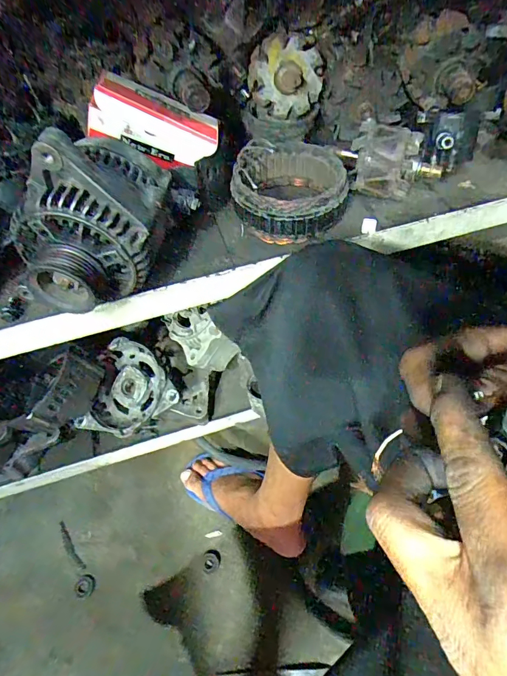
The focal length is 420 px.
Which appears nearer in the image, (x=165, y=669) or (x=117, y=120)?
(x=117, y=120)

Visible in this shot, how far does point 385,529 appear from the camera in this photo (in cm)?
16.2

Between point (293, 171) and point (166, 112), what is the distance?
0.171m

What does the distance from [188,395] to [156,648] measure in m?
0.389

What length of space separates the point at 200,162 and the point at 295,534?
0.561 metres

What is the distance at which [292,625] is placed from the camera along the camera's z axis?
640mm

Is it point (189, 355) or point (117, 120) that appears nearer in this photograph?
point (117, 120)

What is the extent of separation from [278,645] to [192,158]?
0.690m

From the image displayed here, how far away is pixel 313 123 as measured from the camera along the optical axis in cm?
56.4

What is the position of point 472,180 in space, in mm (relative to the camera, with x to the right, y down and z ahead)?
(279, -201, 529)

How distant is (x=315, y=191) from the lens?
0.536 m

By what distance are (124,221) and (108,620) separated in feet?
2.156

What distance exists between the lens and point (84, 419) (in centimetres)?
63.5

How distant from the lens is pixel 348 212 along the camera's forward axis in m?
0.496

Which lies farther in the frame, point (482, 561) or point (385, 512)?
point (385, 512)

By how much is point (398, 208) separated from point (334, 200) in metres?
0.099

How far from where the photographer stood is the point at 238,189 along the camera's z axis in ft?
1.477

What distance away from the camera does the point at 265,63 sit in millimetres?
504

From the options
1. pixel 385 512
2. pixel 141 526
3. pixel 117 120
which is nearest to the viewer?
pixel 385 512

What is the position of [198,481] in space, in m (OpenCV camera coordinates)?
(-0.098, 0.256, 0.739)

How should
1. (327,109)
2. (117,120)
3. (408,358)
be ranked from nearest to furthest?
(408,358), (117,120), (327,109)

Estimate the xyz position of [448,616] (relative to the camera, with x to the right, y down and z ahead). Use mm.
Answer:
(66, 94, 140)

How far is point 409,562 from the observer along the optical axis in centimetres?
15.4
